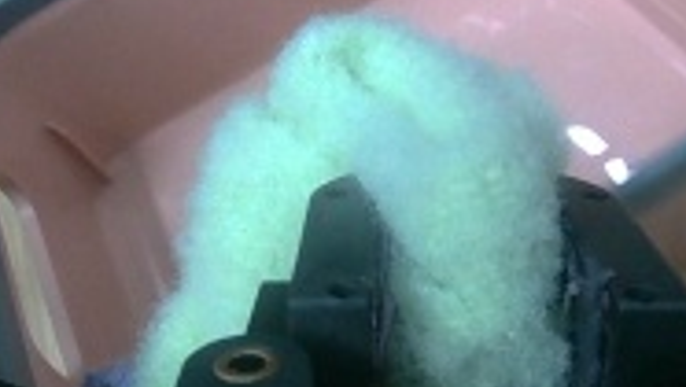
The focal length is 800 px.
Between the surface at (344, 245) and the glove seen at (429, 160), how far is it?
17 millimeters.
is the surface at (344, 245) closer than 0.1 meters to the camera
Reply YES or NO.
YES.
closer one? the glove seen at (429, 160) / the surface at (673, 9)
The glove seen at (429, 160).
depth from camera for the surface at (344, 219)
89 millimeters.
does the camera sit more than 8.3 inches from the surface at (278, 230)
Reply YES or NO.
NO.
